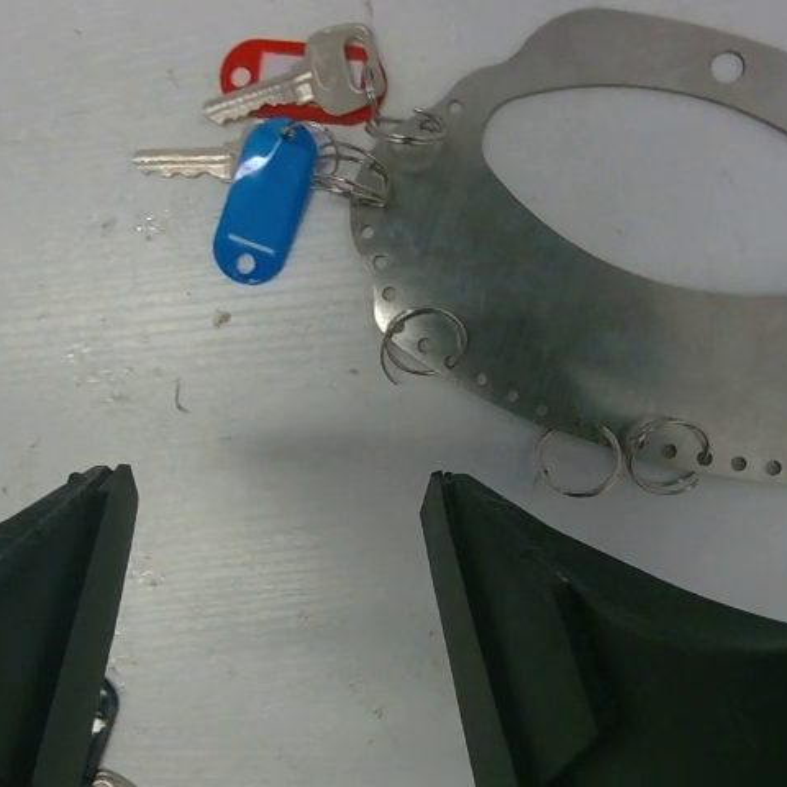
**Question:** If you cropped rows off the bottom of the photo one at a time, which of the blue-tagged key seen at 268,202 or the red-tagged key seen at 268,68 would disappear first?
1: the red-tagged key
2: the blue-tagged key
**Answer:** 2

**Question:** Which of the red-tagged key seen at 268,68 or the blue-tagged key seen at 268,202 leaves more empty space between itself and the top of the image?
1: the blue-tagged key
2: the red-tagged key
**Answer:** 1

